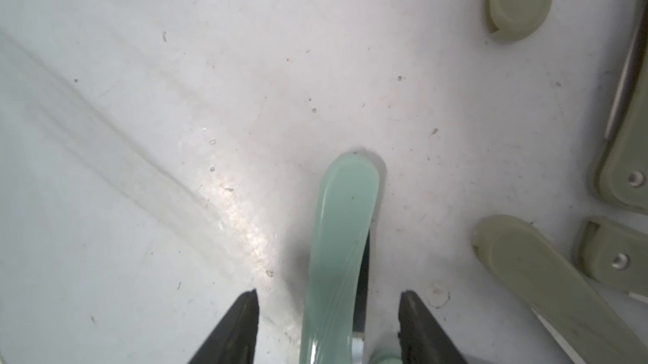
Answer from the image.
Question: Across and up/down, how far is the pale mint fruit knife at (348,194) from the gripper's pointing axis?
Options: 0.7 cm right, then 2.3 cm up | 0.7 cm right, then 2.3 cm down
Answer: 0.7 cm right, then 2.3 cm up

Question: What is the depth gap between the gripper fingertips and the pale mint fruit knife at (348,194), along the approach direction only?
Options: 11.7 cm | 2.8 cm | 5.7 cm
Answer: 2.8 cm

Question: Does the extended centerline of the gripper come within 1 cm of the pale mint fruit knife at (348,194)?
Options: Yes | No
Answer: No

